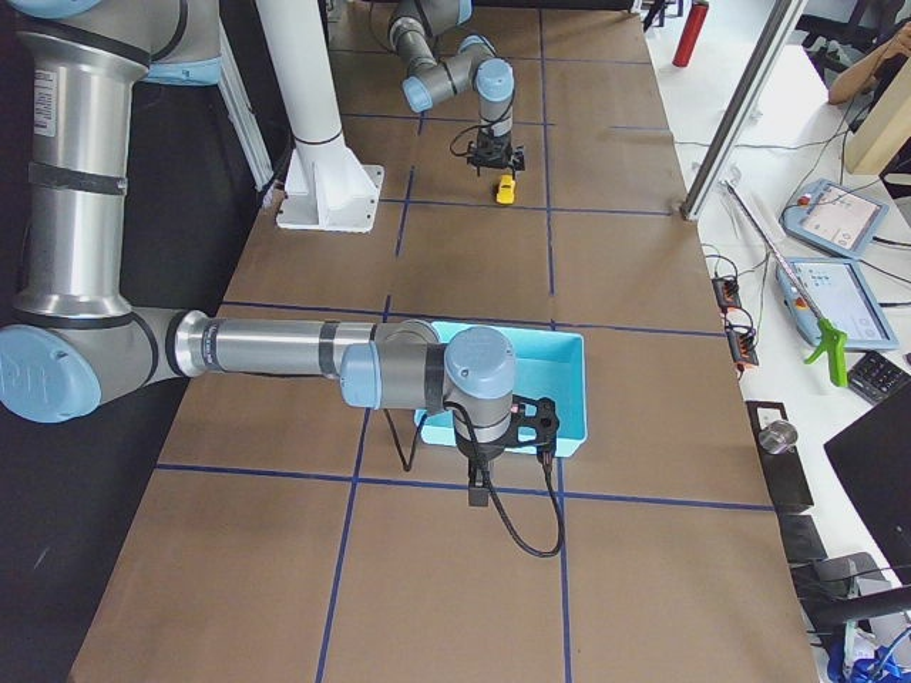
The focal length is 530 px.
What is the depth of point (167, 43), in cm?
61.3
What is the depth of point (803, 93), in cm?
199.4
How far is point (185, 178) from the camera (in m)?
1.227
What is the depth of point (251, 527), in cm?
97.4
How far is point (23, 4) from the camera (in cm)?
49.5
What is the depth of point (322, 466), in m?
1.038
